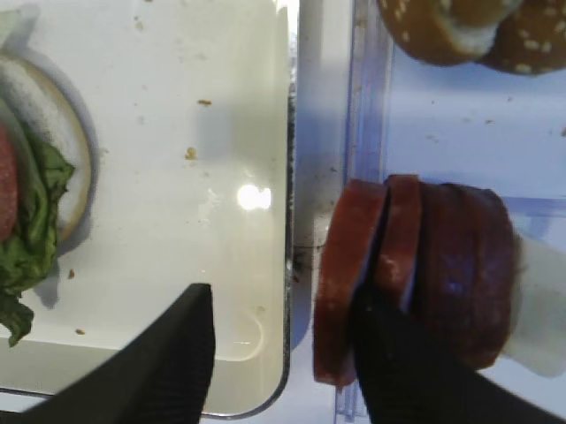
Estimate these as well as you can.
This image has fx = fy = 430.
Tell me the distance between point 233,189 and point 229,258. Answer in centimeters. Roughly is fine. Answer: 3 centimeters
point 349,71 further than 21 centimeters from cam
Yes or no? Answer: no
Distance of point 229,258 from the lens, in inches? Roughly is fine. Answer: 7 inches
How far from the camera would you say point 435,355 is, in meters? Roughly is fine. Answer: 0.08 meters
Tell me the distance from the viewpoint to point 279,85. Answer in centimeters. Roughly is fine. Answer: 16 centimeters
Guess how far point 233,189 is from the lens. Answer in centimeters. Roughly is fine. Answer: 18 centimeters
